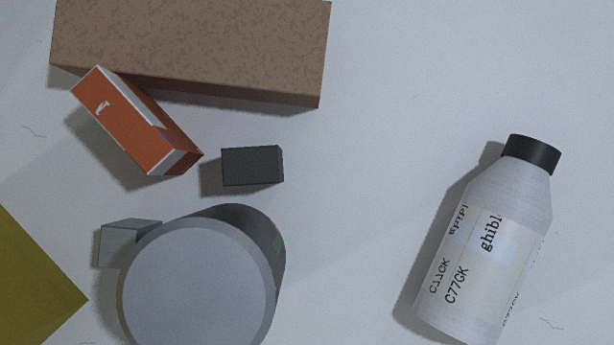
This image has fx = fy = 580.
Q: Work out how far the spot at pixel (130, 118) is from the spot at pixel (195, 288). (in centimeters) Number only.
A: 9.3
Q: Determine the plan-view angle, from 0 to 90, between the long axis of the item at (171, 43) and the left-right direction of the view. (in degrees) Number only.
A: 7
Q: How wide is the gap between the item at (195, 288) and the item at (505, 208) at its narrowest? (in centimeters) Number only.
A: 7.6
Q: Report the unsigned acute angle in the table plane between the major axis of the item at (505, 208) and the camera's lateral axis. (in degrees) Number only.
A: 66
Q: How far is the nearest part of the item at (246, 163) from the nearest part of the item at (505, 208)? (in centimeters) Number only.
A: 9.8
